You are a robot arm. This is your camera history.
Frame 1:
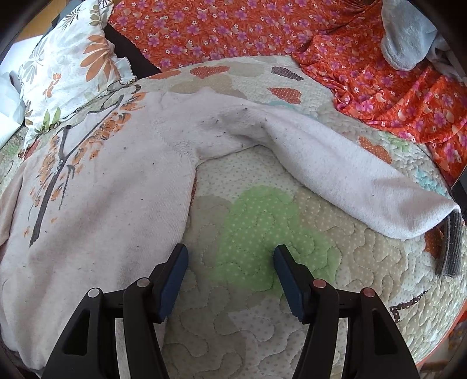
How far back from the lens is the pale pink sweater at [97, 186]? Close to 139 mm.
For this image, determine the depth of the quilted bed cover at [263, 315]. Looks like 95 mm.
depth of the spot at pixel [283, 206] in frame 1 Looks like 142 mm.
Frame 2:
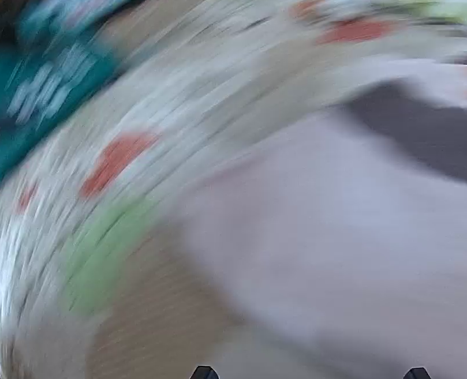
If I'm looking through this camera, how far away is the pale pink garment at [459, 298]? 143 mm from the camera.
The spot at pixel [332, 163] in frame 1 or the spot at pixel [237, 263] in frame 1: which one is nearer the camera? The spot at pixel [237, 263] in frame 1 is in front.
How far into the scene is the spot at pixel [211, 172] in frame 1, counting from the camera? 164 mm from the camera.
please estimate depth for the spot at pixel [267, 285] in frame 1 The depth is 106 mm.
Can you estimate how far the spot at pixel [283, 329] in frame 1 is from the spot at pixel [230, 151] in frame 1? About 162 mm apart.
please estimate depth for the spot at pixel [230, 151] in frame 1 I'd estimate 178 mm.
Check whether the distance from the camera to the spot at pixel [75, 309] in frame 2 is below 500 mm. yes
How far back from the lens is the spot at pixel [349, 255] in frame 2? Looks like 185 mm.
